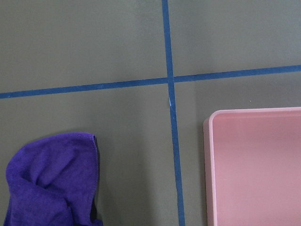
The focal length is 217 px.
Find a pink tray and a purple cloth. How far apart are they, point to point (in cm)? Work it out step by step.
Pink tray: pixel (255, 164), depth ≈ 35.3 cm
Purple cloth: pixel (51, 180), depth ≈ 37.5 cm
Difference across the image ≈ 34.4 cm
Depth difference = 37.5 - 35.3 = 2.2 cm
Total distance = √(difference across the image² + depth difference²) = √(34.4² + 2.2²) = 34.5 cm
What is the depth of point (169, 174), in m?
0.367
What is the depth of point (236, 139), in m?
0.356
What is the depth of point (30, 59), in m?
0.388
